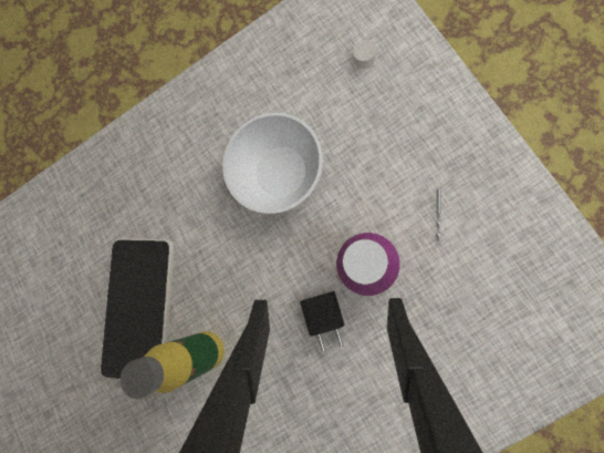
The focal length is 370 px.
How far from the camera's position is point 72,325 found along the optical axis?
45.0 centimetres

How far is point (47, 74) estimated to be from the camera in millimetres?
1599

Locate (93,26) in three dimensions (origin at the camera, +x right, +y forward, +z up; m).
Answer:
(-0.845, 1.582, 0.815)

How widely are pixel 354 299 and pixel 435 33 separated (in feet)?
0.988

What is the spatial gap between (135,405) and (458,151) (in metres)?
0.450

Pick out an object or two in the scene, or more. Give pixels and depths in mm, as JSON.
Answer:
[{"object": "bowl", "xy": [272, 163], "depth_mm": 419}, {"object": "cap", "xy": [364, 53], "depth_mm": 401}, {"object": "plug", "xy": [323, 316], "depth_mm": 361}, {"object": "phone", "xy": [136, 301], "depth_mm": 427}, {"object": "bottle", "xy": [367, 264], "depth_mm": 247}]

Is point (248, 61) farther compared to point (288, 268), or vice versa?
point (248, 61)

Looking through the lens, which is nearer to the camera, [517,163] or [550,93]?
[517,163]

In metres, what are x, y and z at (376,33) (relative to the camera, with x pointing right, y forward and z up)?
(0.085, 0.417, 0.215)

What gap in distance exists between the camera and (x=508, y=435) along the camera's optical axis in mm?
334

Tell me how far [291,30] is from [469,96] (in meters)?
0.217

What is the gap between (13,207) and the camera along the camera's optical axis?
19.35 inches

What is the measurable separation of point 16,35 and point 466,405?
2.137m

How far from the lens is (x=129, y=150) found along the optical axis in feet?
1.528

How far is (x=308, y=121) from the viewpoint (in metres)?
0.420

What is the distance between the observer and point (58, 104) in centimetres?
156.7

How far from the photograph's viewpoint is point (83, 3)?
5.275 ft
